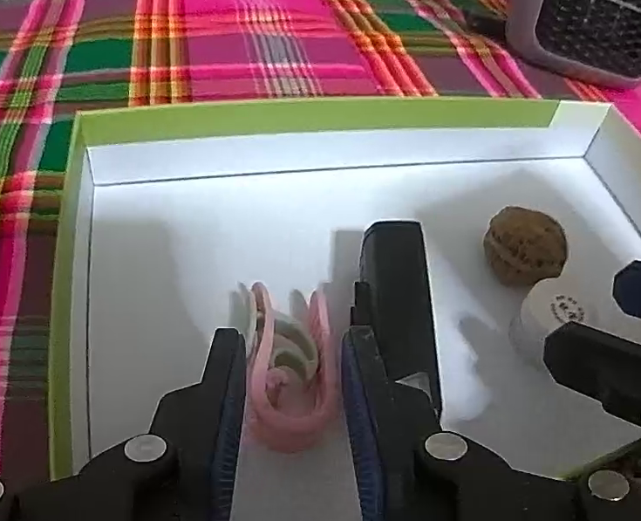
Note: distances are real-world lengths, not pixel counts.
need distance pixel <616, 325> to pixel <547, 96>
around 6.7 inches
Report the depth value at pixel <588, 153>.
around 9.9 inches
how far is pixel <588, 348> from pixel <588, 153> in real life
around 6.4 inches
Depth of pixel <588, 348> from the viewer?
around 5.1 inches
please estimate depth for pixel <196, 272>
around 7.0 inches
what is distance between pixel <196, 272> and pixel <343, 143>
around 3.1 inches
